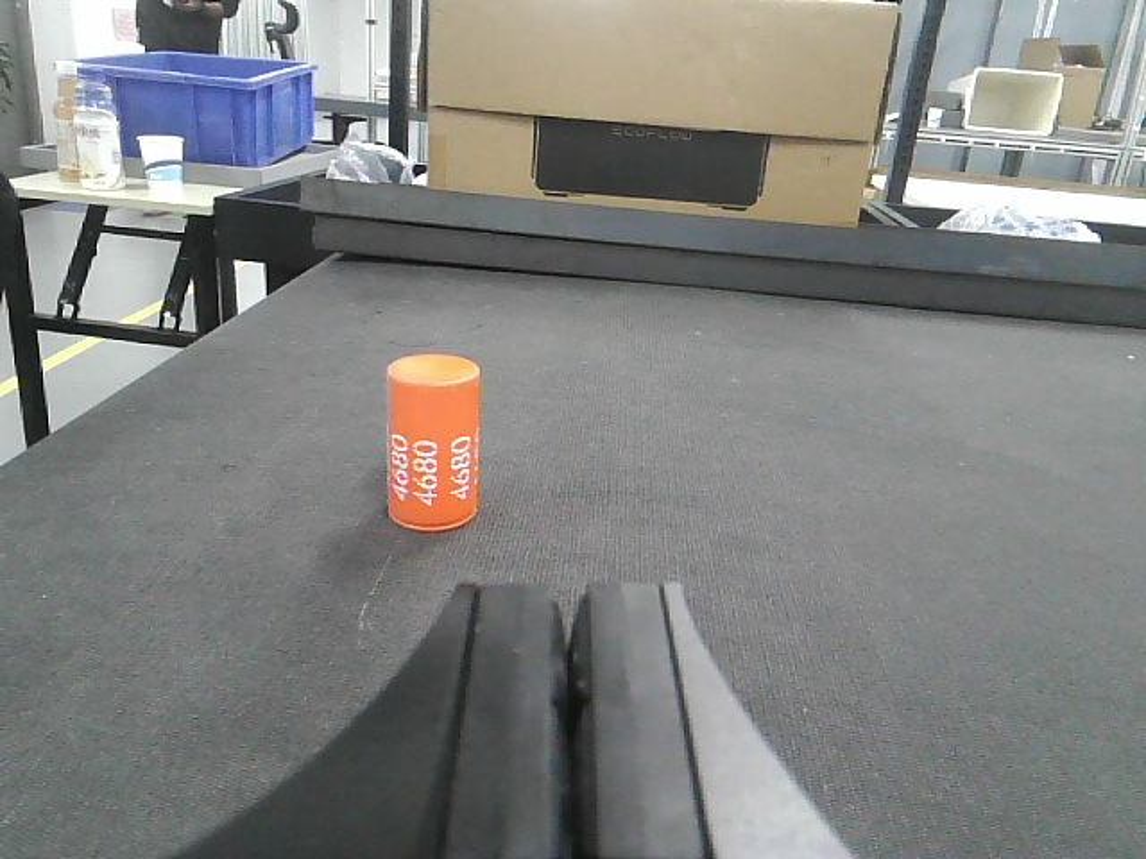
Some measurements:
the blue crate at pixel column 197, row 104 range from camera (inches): 57.4
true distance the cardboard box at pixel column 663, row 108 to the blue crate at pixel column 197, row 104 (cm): 91.1
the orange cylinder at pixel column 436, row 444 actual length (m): 0.090
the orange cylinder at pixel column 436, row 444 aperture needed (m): 0.044
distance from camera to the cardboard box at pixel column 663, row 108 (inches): 35.2
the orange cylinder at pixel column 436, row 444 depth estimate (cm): 42.6
